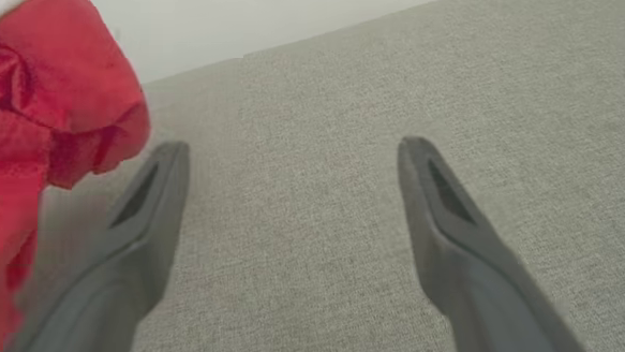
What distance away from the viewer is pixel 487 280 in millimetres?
77

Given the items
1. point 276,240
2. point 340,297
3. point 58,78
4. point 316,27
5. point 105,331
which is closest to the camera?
point 105,331

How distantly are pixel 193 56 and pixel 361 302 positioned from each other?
461 millimetres

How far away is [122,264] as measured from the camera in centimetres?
8.3

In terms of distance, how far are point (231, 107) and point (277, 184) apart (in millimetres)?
103

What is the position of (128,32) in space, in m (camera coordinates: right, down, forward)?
(-0.211, -0.165, 0.587)

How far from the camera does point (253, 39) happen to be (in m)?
0.612

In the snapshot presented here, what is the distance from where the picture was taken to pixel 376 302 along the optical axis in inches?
9.10

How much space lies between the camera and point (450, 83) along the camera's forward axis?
34.3cm

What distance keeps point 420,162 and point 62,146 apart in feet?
0.619

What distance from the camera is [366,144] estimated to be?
1.017ft

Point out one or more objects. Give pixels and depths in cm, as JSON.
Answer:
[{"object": "cushion", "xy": [590, 144], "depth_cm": 27.7}]

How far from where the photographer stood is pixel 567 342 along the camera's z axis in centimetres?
6.7

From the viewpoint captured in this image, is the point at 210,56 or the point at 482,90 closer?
the point at 482,90

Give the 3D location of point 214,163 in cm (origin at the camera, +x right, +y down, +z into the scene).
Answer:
(-6.1, -0.8, 32.5)

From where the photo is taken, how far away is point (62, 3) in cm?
20.9

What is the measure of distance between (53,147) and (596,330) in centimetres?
23.8
